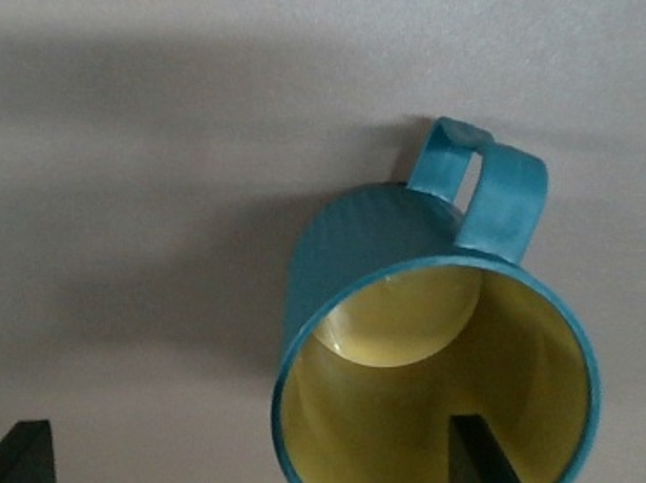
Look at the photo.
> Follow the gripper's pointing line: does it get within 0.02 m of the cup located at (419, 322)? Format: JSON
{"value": false}
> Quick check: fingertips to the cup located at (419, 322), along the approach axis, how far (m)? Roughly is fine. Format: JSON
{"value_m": 0.09}
